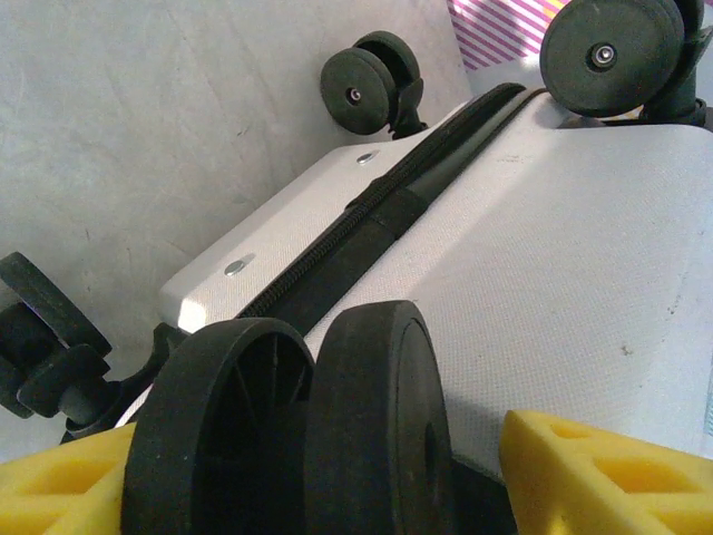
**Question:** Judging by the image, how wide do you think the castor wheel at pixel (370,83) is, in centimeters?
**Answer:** 6.9

